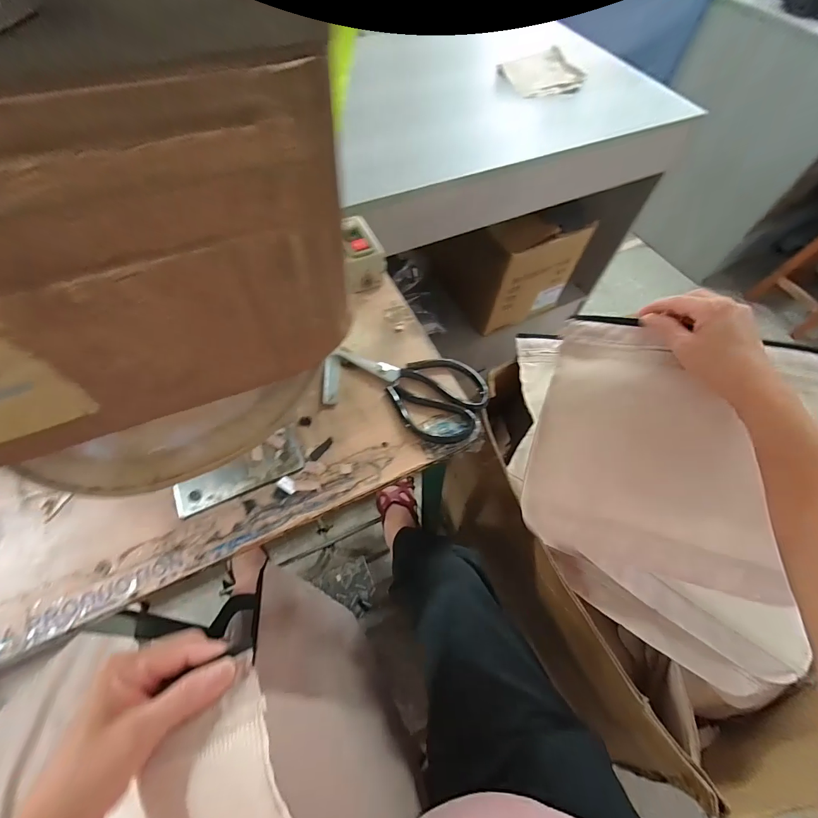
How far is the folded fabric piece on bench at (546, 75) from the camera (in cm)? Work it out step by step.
Edge pixels: (496, 68), (585, 79)
Real size: about 19.9 cm
Size in the image = sqrt((585 - 496)^2 + (79 - 68)^2) = 90 px
Focal length: about 380 px
Depth = focal length * real size / size in the image = 380 * 19.9 / 90 = 84.0 cm
